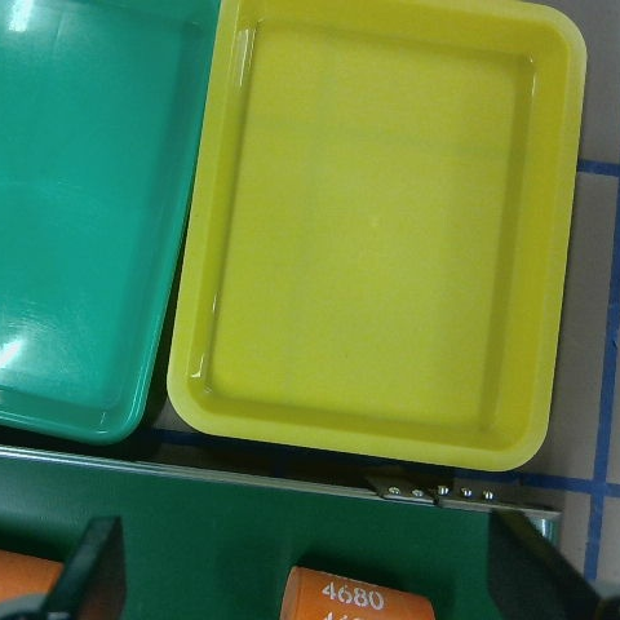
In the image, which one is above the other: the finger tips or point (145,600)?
The finger tips appear above point (145,600) in the image.
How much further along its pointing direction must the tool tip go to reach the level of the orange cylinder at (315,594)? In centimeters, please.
17.1 cm.
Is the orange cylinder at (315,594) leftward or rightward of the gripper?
Right, that's it.
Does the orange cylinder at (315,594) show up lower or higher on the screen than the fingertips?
The orange cylinder at (315,594) is lower in the image.
